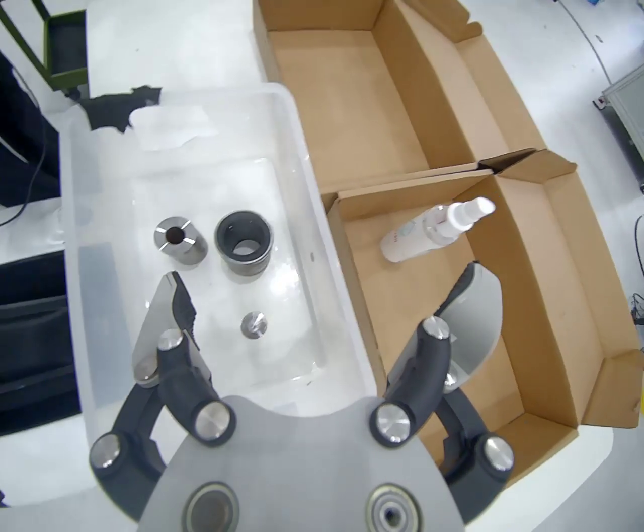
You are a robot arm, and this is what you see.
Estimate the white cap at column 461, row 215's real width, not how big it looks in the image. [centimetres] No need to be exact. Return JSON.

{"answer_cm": 2}

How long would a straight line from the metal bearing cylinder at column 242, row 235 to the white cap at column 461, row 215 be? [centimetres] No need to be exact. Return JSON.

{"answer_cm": 20}

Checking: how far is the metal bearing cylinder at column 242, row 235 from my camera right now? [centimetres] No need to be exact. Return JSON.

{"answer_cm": 24}

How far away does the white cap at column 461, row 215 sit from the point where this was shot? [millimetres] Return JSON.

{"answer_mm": 193}

